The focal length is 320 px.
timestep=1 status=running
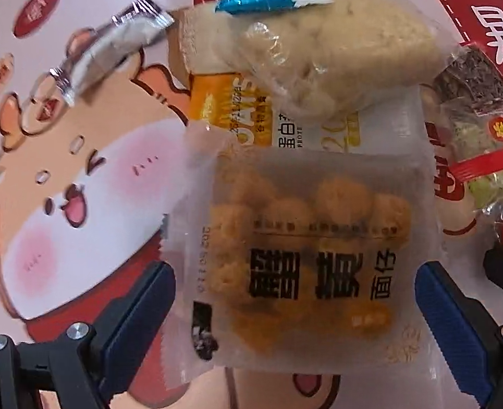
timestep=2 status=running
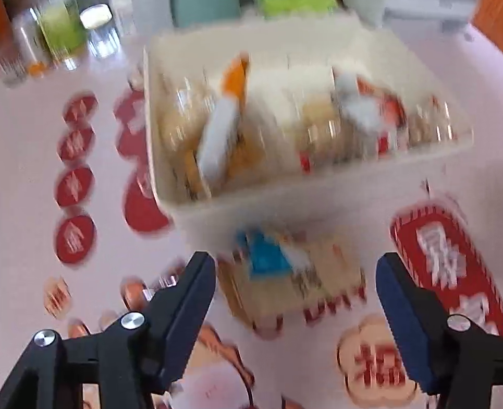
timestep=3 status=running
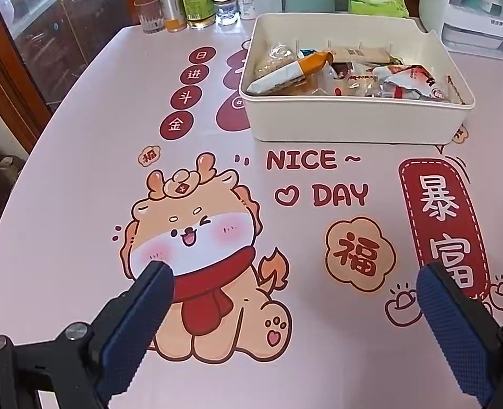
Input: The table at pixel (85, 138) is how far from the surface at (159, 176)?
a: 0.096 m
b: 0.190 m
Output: b: 0.190 m
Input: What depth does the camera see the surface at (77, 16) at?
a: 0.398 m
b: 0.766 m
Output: b: 0.766 m
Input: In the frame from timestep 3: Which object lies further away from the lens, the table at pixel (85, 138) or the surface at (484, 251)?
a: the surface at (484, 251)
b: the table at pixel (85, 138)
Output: b: the table at pixel (85, 138)
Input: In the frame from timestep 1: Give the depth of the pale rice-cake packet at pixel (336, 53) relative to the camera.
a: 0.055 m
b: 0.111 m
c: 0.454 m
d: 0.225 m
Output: b: 0.111 m
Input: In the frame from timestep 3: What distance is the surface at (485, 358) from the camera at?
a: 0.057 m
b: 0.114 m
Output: a: 0.057 m
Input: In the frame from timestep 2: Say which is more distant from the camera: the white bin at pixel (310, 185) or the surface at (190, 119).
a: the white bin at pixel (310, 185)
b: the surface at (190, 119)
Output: b: the surface at (190, 119)
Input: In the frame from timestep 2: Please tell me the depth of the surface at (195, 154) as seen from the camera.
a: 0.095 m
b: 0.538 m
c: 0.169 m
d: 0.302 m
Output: d: 0.302 m
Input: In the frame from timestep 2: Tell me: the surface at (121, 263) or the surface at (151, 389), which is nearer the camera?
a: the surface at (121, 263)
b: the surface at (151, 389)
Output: b: the surface at (151, 389)
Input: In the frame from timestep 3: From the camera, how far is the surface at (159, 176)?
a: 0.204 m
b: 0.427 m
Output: b: 0.427 m
